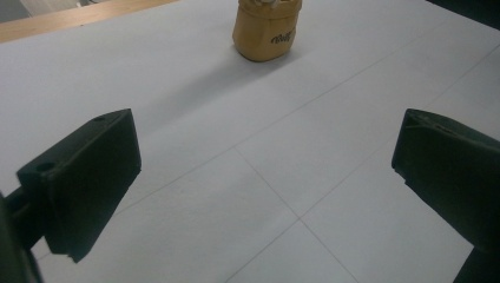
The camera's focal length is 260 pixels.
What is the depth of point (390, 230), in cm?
21.7
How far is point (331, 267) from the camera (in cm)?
19.5
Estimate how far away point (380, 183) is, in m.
0.245
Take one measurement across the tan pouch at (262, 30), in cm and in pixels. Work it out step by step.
Real size ≈ 8.0 cm
Opposite edges: (234, 30), (295, 30)
Size in pixels = 295 - 234 = 61 px
